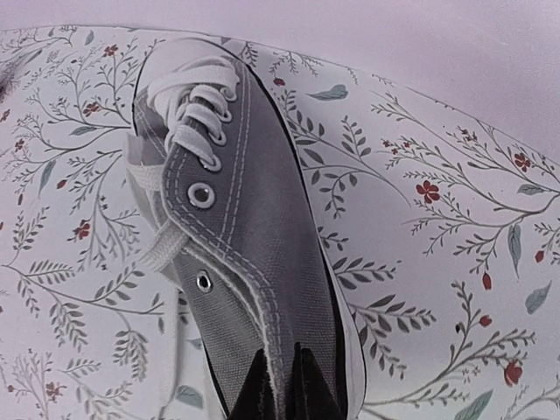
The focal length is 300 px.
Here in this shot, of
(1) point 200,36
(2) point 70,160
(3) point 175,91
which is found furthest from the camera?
(1) point 200,36

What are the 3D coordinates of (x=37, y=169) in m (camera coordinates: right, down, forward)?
(-0.201, -0.032, 0.188)

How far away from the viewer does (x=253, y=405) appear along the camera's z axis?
6.1 centimetres

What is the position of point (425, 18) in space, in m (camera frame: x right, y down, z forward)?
(0.087, -0.114, 0.140)

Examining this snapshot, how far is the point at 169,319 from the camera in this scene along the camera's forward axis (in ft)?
0.482

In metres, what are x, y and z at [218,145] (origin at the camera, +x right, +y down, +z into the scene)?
(-0.023, -0.022, 0.104)

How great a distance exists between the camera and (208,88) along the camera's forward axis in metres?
0.118

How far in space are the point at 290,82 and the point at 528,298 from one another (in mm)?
216

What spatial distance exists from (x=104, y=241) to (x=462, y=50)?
25.5cm

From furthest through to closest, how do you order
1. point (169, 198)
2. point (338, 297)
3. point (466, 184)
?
point (466, 184) → point (338, 297) → point (169, 198)

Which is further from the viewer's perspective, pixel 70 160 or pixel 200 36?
pixel 200 36

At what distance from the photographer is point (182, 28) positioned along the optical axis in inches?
9.03

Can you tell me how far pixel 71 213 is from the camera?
172 millimetres

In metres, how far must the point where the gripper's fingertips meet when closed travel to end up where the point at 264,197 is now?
0.058

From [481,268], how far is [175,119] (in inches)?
7.09

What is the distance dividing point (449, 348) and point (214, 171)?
0.488 feet

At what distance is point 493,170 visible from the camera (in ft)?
0.550

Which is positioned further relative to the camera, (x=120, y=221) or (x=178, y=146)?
(x=120, y=221)

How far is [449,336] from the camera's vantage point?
0.135 metres

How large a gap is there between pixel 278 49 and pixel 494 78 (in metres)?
0.160

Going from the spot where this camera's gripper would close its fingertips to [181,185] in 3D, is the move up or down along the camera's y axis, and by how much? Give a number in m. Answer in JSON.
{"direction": "up", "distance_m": 0.059}

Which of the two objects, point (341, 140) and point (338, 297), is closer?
point (338, 297)

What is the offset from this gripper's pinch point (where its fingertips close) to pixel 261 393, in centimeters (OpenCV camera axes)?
(-0.7, -0.5, -2.7)

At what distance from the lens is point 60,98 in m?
0.214

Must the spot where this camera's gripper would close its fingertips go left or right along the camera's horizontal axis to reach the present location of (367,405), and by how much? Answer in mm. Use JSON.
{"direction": "right", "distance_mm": 43}

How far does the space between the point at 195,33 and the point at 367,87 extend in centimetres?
15.5

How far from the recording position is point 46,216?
172 millimetres
